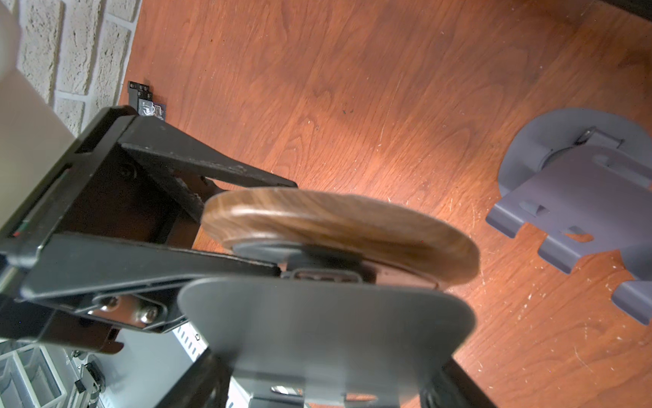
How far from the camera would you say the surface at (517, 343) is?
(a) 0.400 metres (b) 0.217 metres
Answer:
(b)
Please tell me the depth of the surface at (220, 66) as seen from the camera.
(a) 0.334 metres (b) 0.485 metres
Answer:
(a)
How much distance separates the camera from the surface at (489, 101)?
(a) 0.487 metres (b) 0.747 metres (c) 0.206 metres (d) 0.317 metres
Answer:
(c)
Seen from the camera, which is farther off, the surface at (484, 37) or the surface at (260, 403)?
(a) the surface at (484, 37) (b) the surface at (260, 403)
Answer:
(a)
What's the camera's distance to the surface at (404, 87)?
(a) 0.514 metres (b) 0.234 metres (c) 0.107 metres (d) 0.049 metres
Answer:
(b)
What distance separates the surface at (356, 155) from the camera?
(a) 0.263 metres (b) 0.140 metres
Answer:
(a)
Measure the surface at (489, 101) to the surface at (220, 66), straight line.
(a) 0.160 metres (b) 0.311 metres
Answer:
(b)
